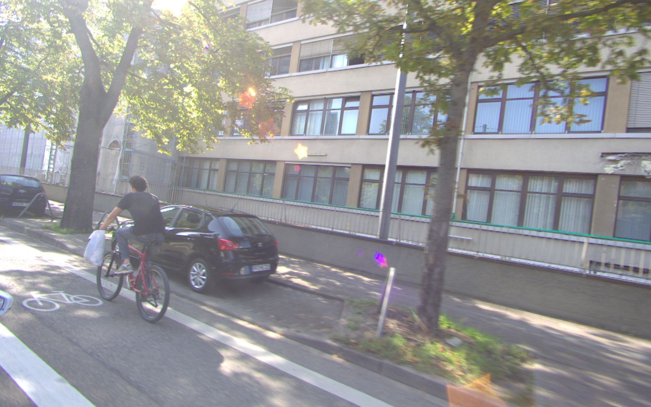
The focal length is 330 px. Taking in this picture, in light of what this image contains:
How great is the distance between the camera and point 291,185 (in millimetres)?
22899

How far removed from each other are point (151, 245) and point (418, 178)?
1620cm

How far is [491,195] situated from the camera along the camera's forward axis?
1609 centimetres

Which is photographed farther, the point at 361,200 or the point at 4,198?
the point at 361,200

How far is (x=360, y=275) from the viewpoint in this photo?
28.6 feet

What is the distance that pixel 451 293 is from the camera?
7.95m

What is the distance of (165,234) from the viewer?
4.12 meters

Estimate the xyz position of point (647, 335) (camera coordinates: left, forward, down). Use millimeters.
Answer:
(-5943, 6200, 2196)

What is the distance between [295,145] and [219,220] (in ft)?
55.5

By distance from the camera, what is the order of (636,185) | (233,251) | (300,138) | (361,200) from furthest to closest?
(300,138) → (361,200) → (636,185) → (233,251)

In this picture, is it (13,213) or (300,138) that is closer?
(13,213)

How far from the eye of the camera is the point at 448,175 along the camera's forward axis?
174 inches

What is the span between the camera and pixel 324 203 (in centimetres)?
2132

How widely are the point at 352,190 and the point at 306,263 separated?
35.4ft

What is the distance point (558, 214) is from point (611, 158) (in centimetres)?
283

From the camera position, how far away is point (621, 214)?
13.9 m

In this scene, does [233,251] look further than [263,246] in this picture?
No

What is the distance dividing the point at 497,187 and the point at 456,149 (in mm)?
13513

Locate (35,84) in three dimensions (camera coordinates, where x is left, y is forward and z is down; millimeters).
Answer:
(15630, 17918, -6579)

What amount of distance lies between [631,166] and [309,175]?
16030 mm

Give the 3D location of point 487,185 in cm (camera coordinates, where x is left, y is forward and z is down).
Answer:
(-792, 1648, -132)

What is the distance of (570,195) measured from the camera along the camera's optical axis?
14475 millimetres

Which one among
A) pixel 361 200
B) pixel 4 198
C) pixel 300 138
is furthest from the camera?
pixel 300 138
